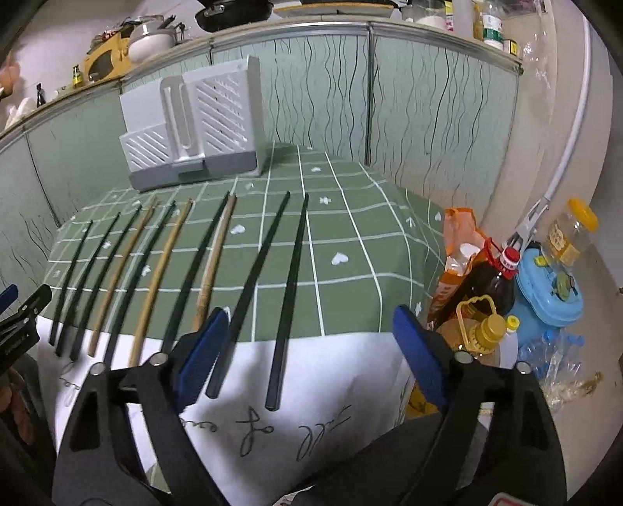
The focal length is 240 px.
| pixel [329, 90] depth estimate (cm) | 52 |
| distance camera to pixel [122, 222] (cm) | 27 |
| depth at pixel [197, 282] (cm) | 19 |
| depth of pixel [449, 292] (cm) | 47 |
